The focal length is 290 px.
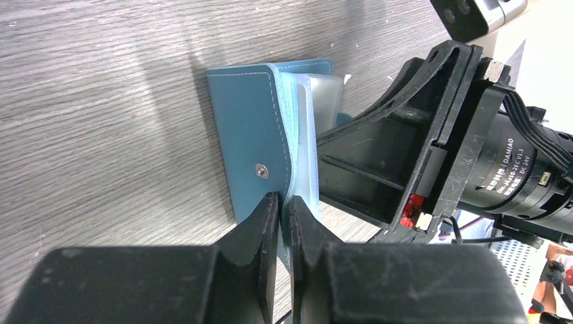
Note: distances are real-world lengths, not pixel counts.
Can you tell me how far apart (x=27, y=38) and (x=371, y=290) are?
149mm

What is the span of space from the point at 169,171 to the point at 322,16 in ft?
0.48

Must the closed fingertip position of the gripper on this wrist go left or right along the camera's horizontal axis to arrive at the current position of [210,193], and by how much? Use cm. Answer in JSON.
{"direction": "left", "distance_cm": 4.5}

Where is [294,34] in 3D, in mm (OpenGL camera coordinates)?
(5, 85, -193)

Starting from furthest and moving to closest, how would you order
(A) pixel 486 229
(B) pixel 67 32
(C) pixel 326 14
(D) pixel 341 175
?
(A) pixel 486 229 > (C) pixel 326 14 > (D) pixel 341 175 > (B) pixel 67 32

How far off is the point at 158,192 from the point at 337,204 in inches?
3.96

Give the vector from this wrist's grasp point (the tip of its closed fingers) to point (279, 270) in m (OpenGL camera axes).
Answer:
(-0.003, -0.073, -0.098)

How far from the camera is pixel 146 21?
136mm

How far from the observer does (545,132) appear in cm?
15.6

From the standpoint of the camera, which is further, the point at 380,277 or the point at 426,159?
the point at 426,159

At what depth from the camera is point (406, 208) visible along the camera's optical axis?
0.16 m

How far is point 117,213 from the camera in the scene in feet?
0.49

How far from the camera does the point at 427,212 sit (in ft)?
0.51

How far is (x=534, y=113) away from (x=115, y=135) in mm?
221

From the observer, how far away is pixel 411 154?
0.521 feet

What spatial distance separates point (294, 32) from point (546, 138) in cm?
15.5

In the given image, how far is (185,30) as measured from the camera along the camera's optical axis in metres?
0.15

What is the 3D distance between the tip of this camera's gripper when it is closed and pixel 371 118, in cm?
6.5

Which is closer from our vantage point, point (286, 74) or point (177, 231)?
point (286, 74)

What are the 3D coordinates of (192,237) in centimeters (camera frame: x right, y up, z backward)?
(-5.9, -4.7, -18.4)

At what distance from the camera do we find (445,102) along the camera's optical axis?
14.2 centimetres

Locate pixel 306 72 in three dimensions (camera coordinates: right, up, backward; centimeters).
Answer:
(1.4, 6.2, -20.0)

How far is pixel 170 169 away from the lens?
0.16 metres

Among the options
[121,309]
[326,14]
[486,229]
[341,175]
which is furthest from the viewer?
[486,229]

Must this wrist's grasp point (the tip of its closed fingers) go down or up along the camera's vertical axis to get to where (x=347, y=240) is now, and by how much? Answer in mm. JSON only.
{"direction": "down", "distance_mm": 64}

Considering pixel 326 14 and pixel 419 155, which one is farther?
pixel 326 14
